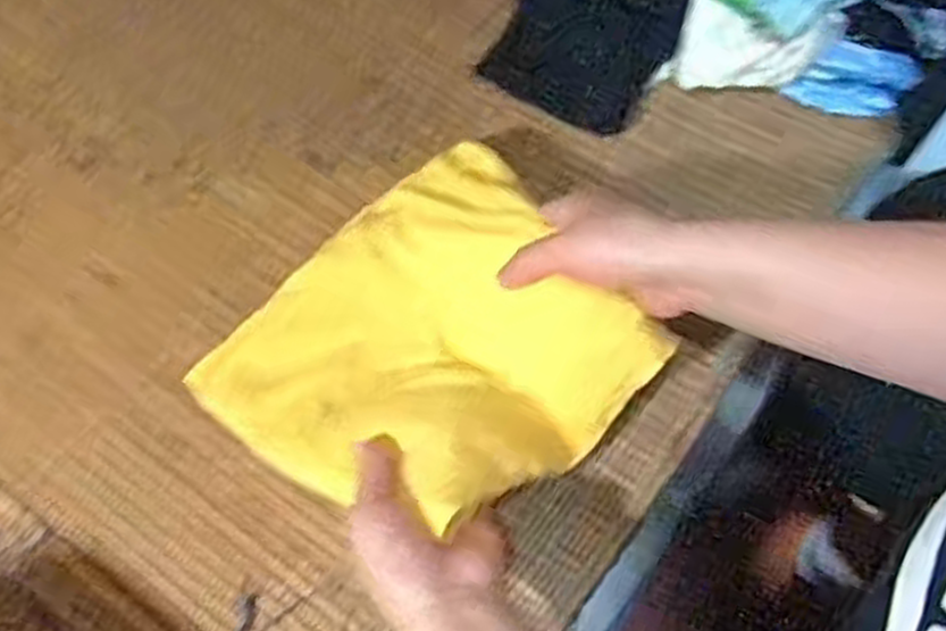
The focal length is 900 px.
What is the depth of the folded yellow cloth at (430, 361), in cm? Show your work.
Endpoints: (244, 448), (521, 180)
True size ≈ 21.7 cm
Size in pixels = √((521 − 244)² + (448 − 180)²) = 385 px
Depth = focal length × true size / size in pixels = 900 × 21.7 / 385 = 50.7 cm
